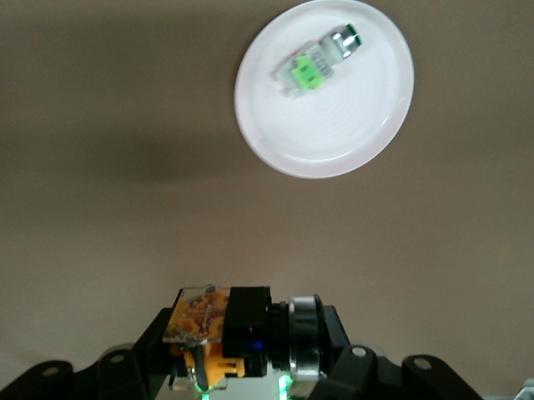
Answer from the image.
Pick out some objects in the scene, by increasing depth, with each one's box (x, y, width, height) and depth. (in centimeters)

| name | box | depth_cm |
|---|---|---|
| clear glass bottle | [276, 24, 85, 73] | 30.4 |
| white plate | [234, 0, 180, 178] | 36.9 |

